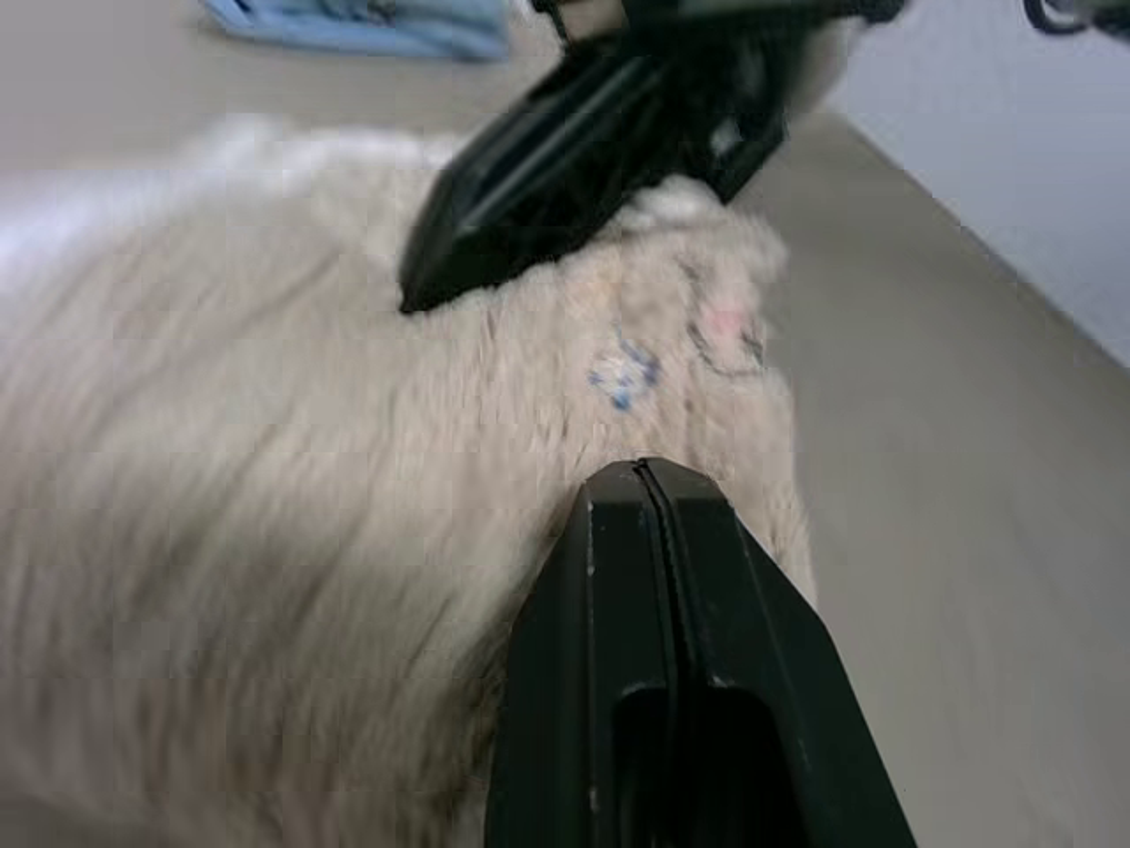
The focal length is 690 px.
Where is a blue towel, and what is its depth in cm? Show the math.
Pixel: (398, 30)
Endpoints: (225, 30), (507, 30)
Apparent span = 507 − 225 = 282 px
Actual span ≈ 14.4 cm
Depth = focal length × actual span ÷ apparent span = 690 × 14.4 ÷ 282 = 35.2 cm
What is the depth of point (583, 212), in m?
0.134
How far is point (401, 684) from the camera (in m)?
0.076
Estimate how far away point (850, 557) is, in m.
0.128
